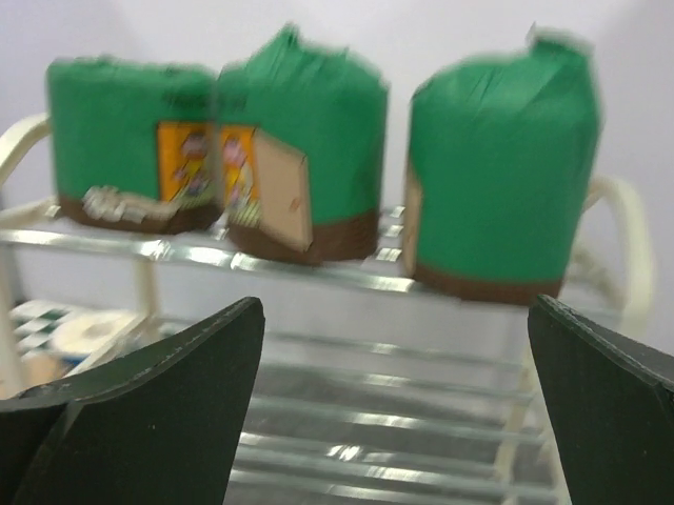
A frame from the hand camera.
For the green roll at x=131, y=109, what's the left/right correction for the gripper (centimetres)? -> 17 centimetres left
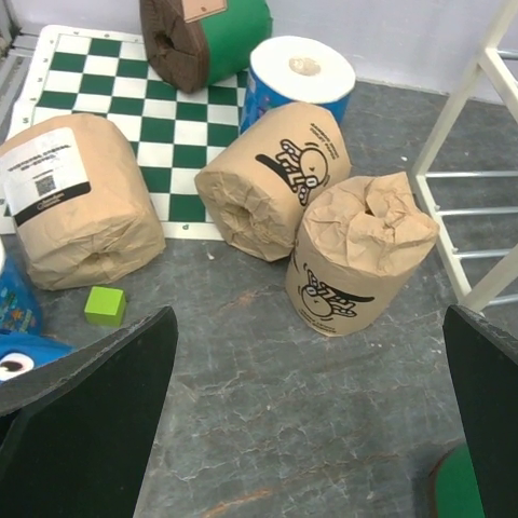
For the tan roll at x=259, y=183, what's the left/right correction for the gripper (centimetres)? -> 4 centimetres left
